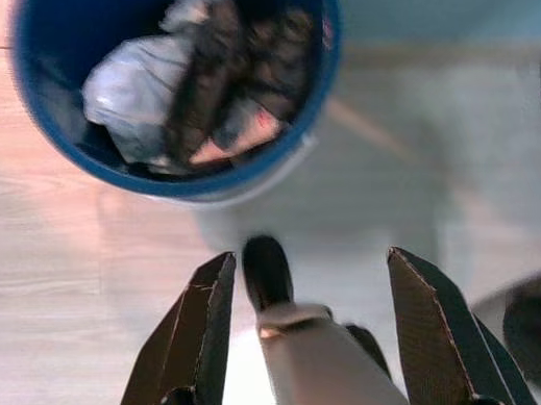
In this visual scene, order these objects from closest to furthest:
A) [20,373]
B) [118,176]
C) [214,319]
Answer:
[214,319]
[118,176]
[20,373]

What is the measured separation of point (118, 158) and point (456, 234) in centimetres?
49.9

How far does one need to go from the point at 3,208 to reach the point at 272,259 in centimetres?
40.8

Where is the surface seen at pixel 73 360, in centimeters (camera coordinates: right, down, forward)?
(-29.2, 23.5, 61.0)

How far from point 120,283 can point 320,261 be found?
12.00 inches

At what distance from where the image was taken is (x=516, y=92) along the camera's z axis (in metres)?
0.679

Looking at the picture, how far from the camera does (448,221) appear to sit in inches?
25.70

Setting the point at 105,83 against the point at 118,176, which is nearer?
the point at 118,176

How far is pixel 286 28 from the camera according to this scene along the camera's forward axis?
1.453 feet

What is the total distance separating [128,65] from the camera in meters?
0.477

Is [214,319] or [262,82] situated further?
[262,82]

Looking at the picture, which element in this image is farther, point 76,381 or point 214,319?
point 76,381

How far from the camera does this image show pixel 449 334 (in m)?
0.076

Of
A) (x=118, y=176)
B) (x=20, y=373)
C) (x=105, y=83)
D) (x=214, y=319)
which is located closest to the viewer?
(x=214, y=319)

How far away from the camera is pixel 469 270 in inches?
25.78

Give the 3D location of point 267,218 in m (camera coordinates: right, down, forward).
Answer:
(-0.005, 0.025, 0.649)

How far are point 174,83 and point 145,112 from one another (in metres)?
0.048

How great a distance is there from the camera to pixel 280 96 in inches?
18.19

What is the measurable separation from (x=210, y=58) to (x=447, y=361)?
44.8cm

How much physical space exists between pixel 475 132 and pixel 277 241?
0.355 meters

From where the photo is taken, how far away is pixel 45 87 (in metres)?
0.386

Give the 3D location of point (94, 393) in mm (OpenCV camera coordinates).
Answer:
(-260, 282, 608)

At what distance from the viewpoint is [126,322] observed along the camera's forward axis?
0.622 meters
